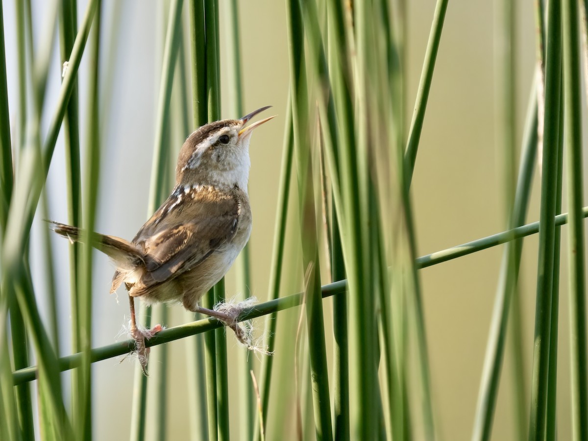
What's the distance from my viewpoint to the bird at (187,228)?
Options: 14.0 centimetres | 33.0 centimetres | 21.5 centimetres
33.0 centimetres
